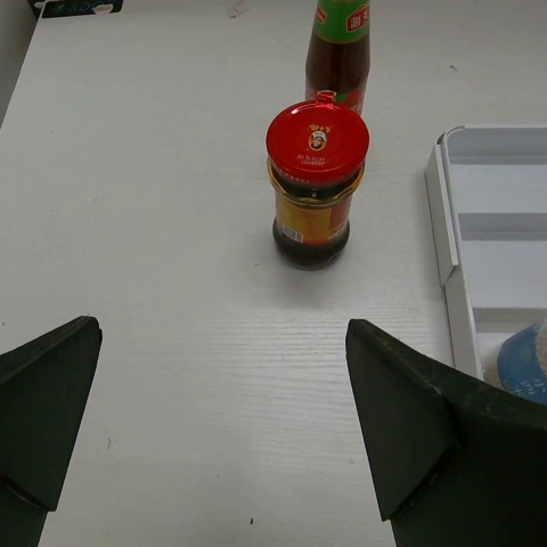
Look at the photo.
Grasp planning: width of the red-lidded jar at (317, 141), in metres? Approximately 0.059 m.
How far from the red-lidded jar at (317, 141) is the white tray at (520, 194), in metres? Approximately 0.228 m.
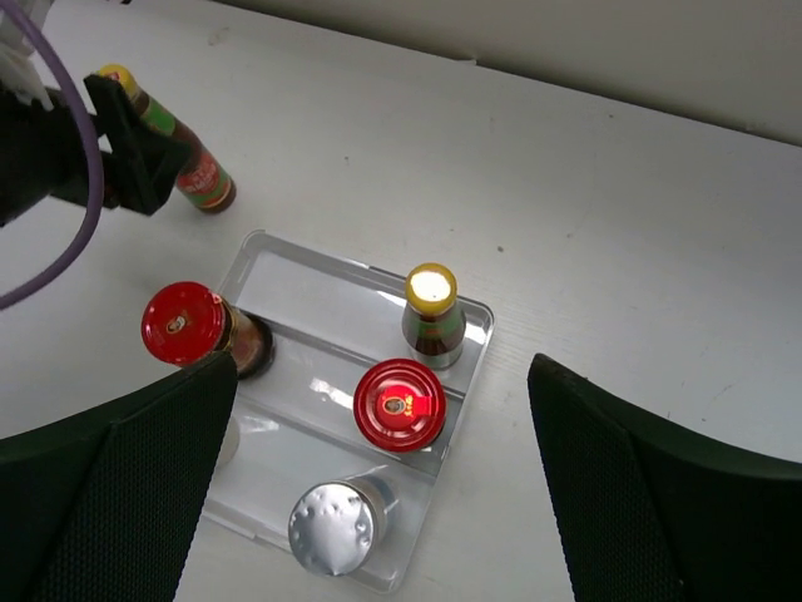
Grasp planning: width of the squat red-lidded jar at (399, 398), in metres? Approximately 0.065 m.
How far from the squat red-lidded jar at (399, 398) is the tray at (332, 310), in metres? Approximately 0.189 m.
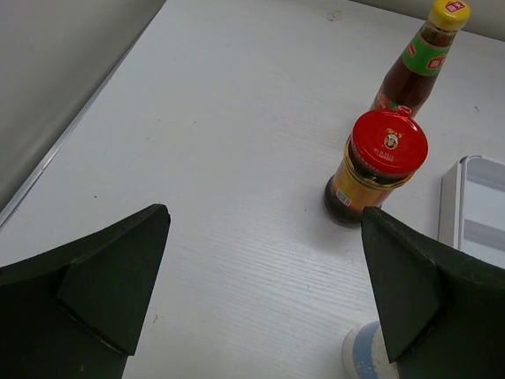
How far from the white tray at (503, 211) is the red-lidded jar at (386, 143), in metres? Approximately 0.230 m.
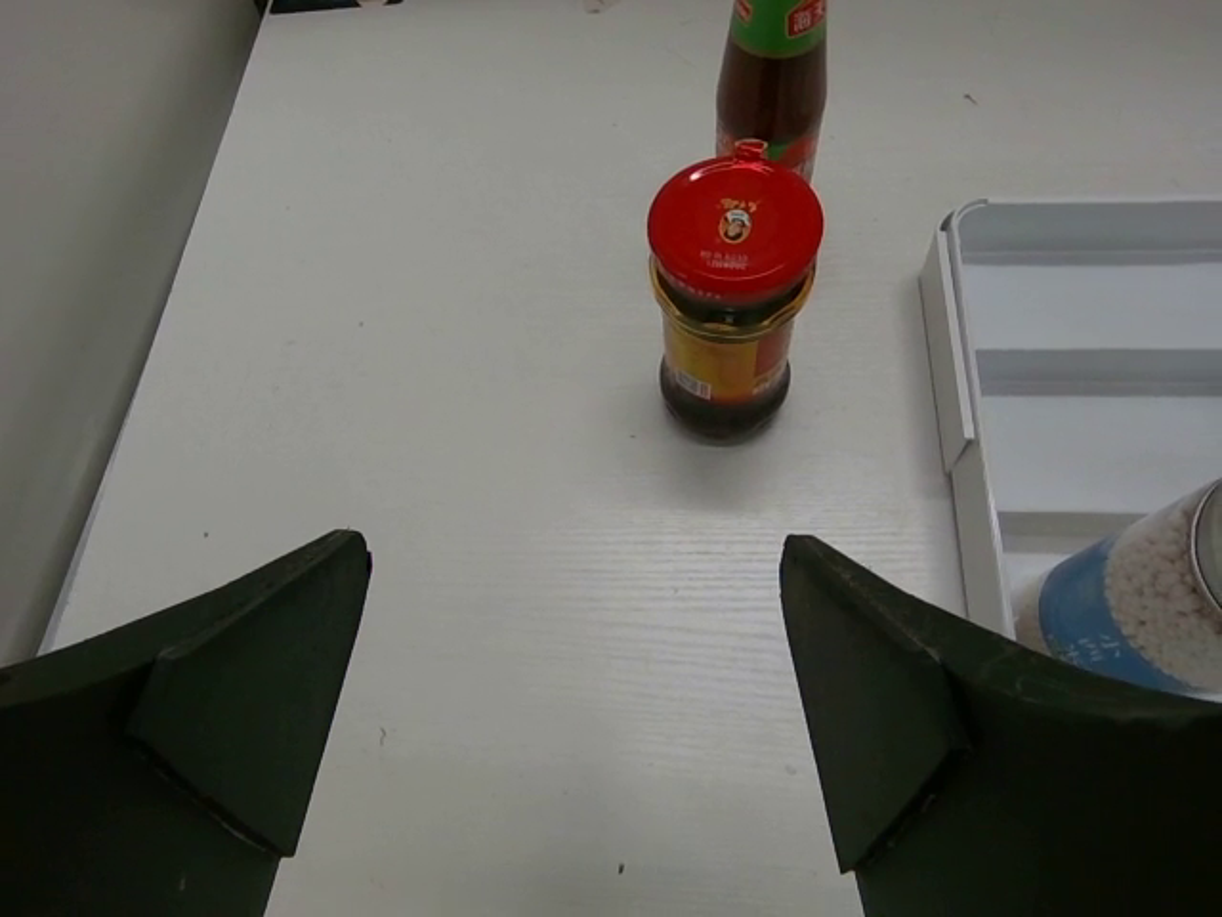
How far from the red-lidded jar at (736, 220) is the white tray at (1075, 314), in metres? Approximately 0.225 m.
